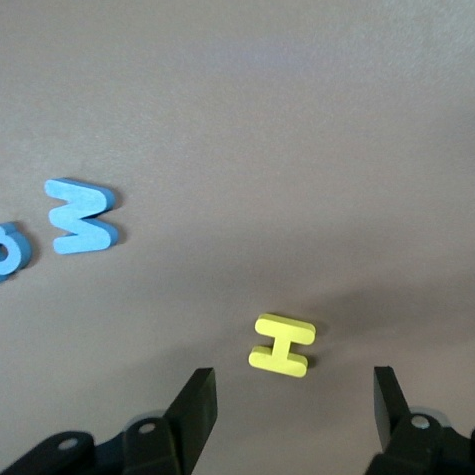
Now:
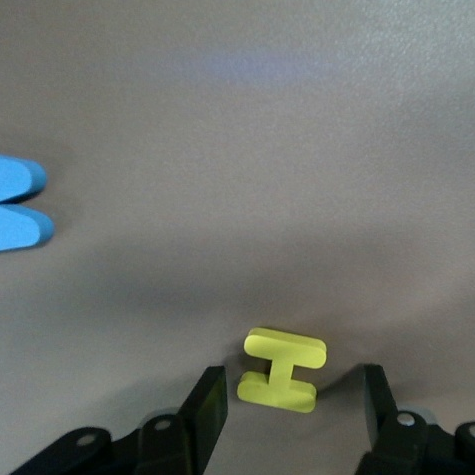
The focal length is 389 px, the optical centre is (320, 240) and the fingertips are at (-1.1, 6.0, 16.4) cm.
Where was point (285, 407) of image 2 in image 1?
[284, 372]
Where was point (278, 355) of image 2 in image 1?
[279, 334]
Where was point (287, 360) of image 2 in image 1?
[286, 338]
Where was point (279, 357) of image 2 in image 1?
[280, 335]
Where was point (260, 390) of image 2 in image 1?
[265, 359]
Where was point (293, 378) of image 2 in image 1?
[290, 351]
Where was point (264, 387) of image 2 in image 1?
[268, 357]
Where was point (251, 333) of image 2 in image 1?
[260, 317]
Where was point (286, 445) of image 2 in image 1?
[284, 401]
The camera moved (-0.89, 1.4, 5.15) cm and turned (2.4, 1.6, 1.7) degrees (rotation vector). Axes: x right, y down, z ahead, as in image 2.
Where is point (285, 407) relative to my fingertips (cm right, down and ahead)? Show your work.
Same point in image 1: (284, 372)
Lens distortion: small
With the camera's turn undone = (284, 372) rotated by (-2.4, -1.6, -1.7) degrees = (277, 392)
Disparity in y = 392 - 407 = -15 px
Pixels from centre = 392 - 240 = 152 px
Depth = (focal length * move down - pixels from centre * move ahead) / disparity = (389 * 1.4 - 152 * 5.15) / (-15) = (544.6 - 782.8) / (-15) = -238.2 / (-15) = 15.9 cm
Right of the camera = (x - centre x) * depth / focal length = (285 - 320) * 15.9 / 389 = -1.4 cm
Down from the camera = (y - centre y) * depth / focal length = (407 - 240) * 15.9 / 389 = 6.8 cm
From the fingertips = (right, down, depth) - fingertips = (-1.4, 6.8, 15.9) - (-1.1, 6.0, 16.4) = (-0.3, 0.8, -0.5) cm
Between the fingers? yes
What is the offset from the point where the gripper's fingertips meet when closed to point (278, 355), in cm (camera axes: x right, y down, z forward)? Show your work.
Same point in image 1: (279, 334)
Lens distortion: small
With the camera's turn undone = (279, 334) rotated by (-2.4, -1.6, -1.7) degrees = (271, 353)
Disparity in x = 271 - 278 = -7 px, too small to triangulate
Depth ≈ 14.7 cm
Right of the camera = (x - centre x) * depth / focal length = (278 - 320) * 14.7 / 389 = -1.6 cm
Down from the camera = (y - centre y) * depth / focal length = (355 - 240) * 14.7 / 389 = 4.3 cm
From the fingertips = (right, down, depth) - fingertips = (-1.6, 4.3, 14.7) - (-1.1, 6.0, 16.4) = (-0.5, -1.7, -1.7) cm
Between the fingers? maybe
